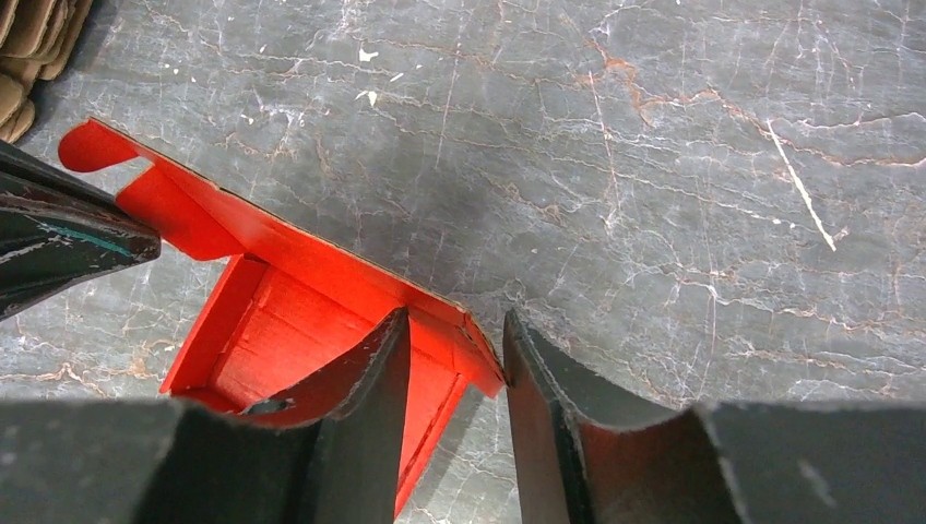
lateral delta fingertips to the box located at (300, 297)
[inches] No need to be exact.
left by 3in
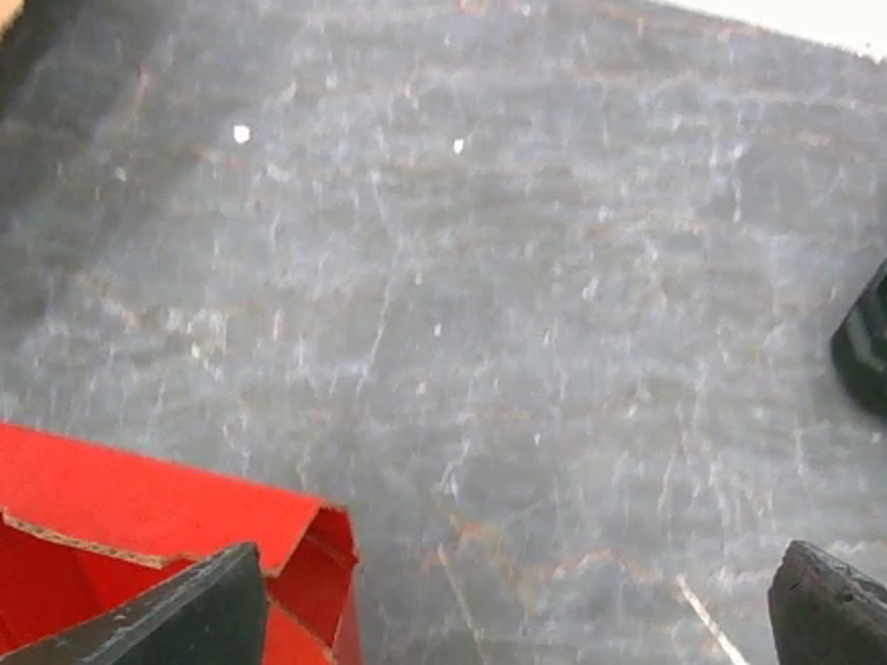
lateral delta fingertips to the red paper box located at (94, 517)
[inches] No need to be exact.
left by 4in
